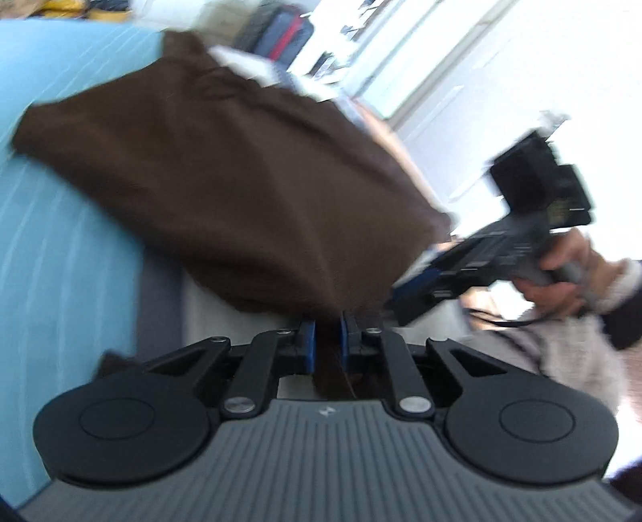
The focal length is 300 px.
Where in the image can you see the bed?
[60, 261]

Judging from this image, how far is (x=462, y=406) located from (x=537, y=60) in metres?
1.75

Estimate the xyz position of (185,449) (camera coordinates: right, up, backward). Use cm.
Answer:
(-2.8, -4.0, -4.4)

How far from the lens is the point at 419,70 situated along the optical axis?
2103 mm

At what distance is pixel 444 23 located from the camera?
1.82 m

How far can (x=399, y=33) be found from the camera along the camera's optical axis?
80.34 inches

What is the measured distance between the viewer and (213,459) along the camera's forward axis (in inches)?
1.75

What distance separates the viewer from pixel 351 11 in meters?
1.03

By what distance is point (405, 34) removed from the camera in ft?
6.75

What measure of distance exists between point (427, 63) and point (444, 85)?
0.76 meters

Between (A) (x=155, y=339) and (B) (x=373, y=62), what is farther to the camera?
(B) (x=373, y=62)

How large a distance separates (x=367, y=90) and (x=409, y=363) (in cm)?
282.3

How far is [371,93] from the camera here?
246.5cm

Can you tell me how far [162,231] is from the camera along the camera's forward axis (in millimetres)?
156

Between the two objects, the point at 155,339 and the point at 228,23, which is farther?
the point at 228,23

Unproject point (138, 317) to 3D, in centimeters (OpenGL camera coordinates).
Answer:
(-9.8, -3.6, -12.9)

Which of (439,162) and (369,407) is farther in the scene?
(439,162)

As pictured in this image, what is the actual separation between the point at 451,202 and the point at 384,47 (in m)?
1.65
